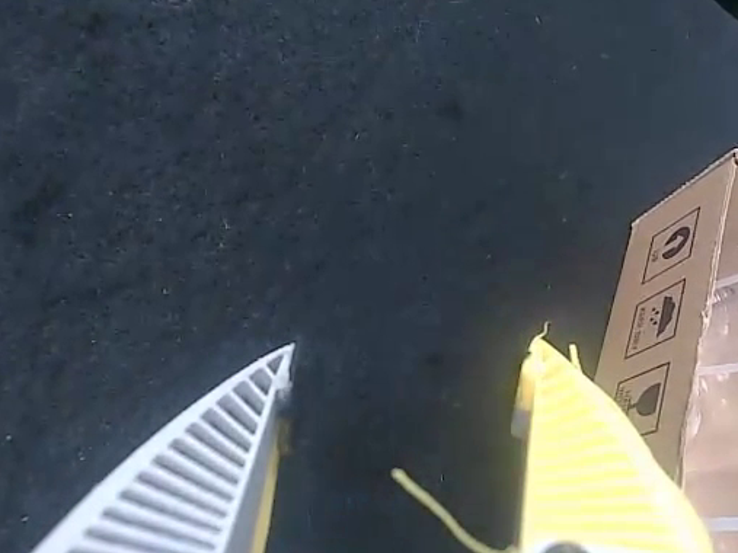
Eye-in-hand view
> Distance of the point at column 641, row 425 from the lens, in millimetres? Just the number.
187
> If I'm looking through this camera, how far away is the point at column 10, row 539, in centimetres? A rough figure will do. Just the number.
16
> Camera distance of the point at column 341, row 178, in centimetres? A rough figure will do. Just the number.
23
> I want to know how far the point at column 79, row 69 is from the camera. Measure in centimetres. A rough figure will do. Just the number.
21
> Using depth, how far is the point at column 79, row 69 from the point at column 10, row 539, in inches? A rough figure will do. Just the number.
6
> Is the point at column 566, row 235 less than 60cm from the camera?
yes
